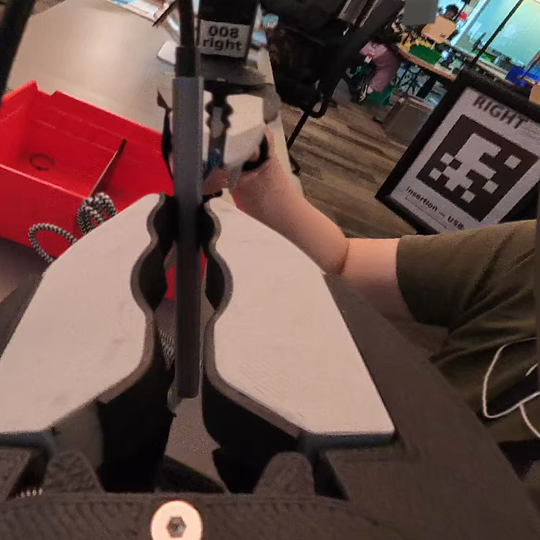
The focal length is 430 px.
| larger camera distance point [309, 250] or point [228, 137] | point [309, 250] |
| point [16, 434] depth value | 6.0 centimeters |
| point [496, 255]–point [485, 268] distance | 1.8 centimeters |
